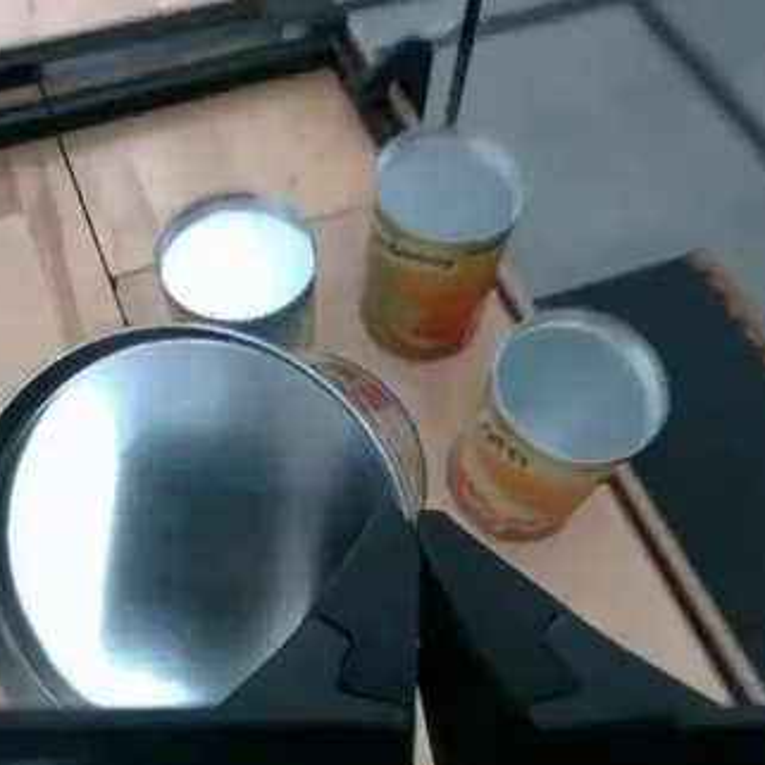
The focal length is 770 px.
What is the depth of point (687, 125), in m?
1.596
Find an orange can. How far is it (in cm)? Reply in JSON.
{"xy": [446, 175], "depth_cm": 34.3}
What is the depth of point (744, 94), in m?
1.642
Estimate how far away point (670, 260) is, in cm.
143.2
